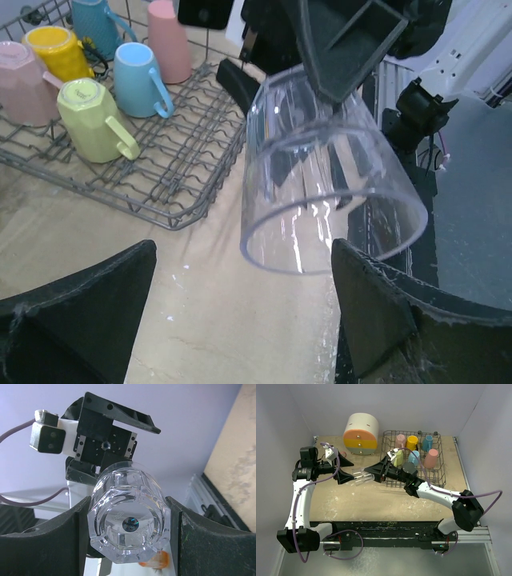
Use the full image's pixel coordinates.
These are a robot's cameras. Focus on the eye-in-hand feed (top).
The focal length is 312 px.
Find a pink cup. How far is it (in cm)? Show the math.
Location: (20, 80)
Edge pixels: (29, 46), (29, 125)
Span in the image = 125 - 46 = 79 px
Physical span: about 12.3 cm
Distance = focal length * physical span / span in the image = 312 * 12.3 / 79 = 48.6 cm
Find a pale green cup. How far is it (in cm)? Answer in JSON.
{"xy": [88, 120], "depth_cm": 42.7}
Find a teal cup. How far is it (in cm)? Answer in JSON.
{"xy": [96, 20], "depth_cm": 57.5}
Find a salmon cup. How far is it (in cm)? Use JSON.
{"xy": [168, 40], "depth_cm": 56.3}
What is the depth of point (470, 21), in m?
0.438
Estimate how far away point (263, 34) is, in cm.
22.7
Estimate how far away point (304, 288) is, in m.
0.456
